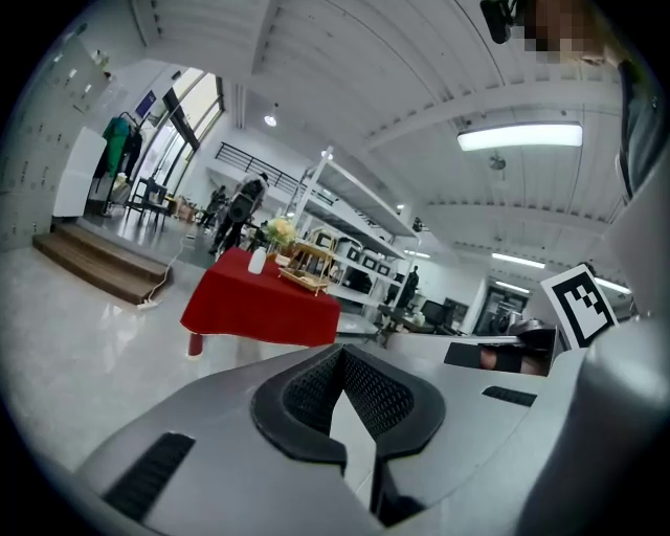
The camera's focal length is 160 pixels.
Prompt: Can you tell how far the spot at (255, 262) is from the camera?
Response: 0.68 m

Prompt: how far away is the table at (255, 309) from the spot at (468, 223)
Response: 4.08 m

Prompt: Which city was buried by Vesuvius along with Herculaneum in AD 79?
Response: Pompeii was buried along with Herculaneum when Vesuvius erupted in AD 79.

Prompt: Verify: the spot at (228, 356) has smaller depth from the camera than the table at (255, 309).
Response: no

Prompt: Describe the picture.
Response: A fisheye view over a gripper shows a bright, white-walled room with a red-covered table holding flowers, white shelves, wooden steps and a few people in the background.

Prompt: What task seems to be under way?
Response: Someone seems to be moving a hand-held gripper through a room, with nothing clearly in its grasp yet.

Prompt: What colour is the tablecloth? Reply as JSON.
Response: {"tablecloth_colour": "red"}

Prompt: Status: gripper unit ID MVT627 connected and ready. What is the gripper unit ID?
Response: The gripper unit ID is MVT627.

